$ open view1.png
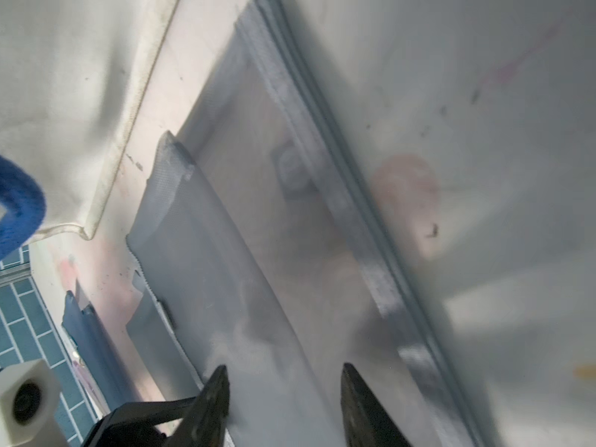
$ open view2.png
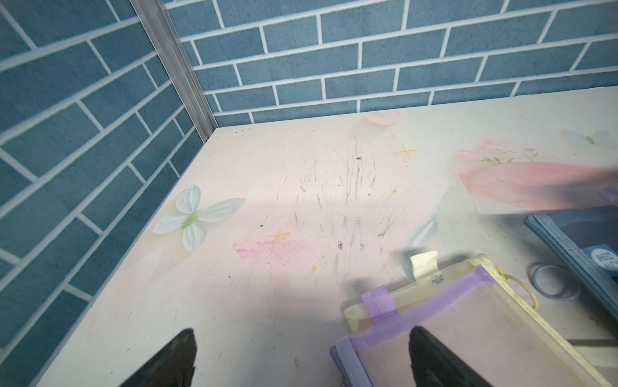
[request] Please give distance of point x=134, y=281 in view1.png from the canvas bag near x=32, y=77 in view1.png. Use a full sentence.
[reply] Measured in 3D, the distance from point x=134, y=281 in view1.png to the canvas bag near x=32, y=77 in view1.png is 6.7 inches.
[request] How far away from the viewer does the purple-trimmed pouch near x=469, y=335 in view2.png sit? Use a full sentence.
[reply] The distance from the camera to the purple-trimmed pouch near x=469, y=335 in view2.png is 5.8 inches.
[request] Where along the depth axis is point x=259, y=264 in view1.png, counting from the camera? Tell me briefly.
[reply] The depth of point x=259, y=264 in view1.png is 4.9 inches.
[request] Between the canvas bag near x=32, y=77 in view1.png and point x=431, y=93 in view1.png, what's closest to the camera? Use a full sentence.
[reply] Of the canvas bag near x=32, y=77 in view1.png and point x=431, y=93 in view1.png, the one in front from the camera's view is point x=431, y=93 in view1.png.
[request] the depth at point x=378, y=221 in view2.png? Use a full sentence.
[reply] The estimated depth of point x=378, y=221 in view2.png from the camera is 8.8 inches.
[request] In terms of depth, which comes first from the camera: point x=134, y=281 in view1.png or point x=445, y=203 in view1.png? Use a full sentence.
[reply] For point x=134, y=281 in view1.png versus point x=445, y=203 in view1.png, closer to the camera is point x=445, y=203 in view1.png.
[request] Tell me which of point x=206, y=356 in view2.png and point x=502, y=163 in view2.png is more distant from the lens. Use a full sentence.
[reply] Out of point x=206, y=356 in view2.png and point x=502, y=163 in view2.png, the one further from the camera is point x=502, y=163 in view2.png.
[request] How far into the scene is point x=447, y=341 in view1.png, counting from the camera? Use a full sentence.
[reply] The range from the camera to point x=447, y=341 in view1.png is 3.5 inches.
